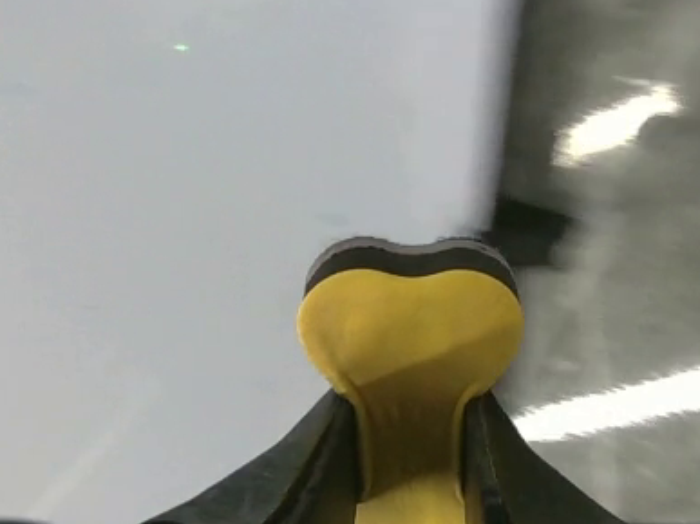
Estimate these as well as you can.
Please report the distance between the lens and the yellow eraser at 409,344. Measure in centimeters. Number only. 12.4
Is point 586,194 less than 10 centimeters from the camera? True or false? False
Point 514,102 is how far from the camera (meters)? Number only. 0.224
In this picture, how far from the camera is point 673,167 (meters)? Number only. 0.200
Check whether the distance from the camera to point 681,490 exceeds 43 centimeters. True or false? False
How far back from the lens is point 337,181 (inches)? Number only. 9.4
